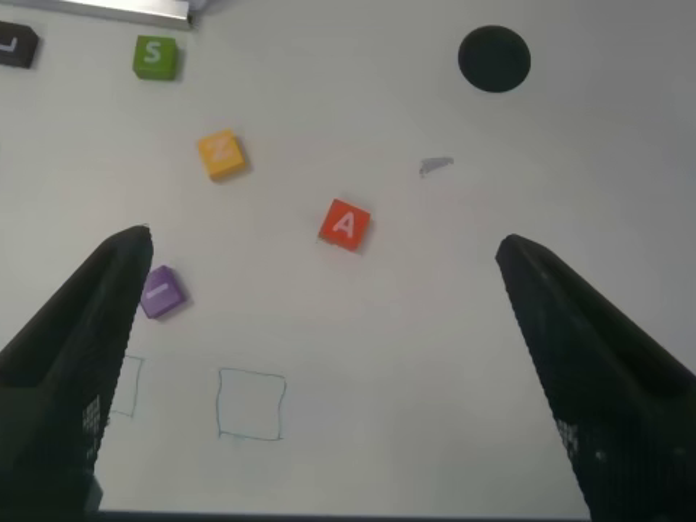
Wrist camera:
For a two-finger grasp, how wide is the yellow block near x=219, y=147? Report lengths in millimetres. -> 29 millimetres
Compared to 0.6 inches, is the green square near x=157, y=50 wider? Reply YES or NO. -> YES
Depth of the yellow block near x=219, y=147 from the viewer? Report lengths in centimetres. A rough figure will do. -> 36 centimetres
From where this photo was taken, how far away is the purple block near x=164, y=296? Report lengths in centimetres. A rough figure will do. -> 35 centimetres
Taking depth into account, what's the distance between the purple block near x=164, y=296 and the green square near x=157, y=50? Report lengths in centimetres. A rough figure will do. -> 20 centimetres
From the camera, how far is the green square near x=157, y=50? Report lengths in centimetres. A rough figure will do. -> 37 centimetres
